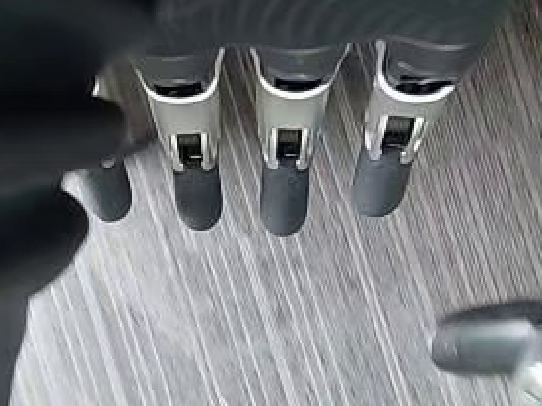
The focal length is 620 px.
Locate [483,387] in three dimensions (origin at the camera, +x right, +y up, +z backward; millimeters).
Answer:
(192, -168, -560)

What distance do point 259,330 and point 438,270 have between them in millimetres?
178

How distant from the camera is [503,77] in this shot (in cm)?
56.9

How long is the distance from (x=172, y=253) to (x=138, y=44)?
1.878ft

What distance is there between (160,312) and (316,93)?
0.497 m

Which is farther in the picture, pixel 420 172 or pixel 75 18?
pixel 420 172

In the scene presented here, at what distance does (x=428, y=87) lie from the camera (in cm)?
15.5

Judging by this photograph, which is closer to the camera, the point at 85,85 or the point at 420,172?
the point at 85,85

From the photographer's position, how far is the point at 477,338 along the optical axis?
558mm

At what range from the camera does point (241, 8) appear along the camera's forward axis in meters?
0.072

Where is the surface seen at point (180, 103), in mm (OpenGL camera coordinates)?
(-20, 21, -138)

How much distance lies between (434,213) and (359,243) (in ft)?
0.232

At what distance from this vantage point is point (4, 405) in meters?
0.058

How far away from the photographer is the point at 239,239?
2.007 ft

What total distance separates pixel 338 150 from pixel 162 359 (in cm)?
27.4

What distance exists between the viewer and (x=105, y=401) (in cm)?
63.6

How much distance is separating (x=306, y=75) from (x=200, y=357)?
51.0 cm

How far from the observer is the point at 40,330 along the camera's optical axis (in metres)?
0.655

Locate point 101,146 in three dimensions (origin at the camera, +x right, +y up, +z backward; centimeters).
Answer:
(-1.7, 0.5, -6.2)

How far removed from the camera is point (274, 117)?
0.168 m
